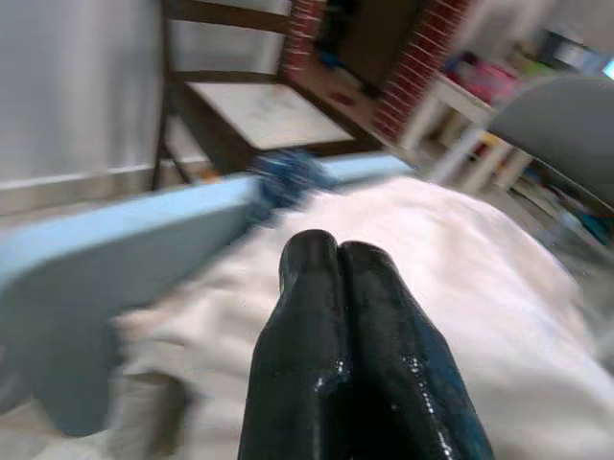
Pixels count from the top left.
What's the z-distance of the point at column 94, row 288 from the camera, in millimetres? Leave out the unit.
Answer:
219
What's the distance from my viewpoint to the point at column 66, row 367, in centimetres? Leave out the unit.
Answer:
23.5
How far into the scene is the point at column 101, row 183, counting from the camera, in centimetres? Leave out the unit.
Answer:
100.4
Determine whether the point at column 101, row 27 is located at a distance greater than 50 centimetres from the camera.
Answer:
yes
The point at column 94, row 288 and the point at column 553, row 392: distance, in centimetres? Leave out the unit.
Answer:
22.3
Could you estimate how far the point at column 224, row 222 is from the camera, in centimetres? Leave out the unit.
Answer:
25.8
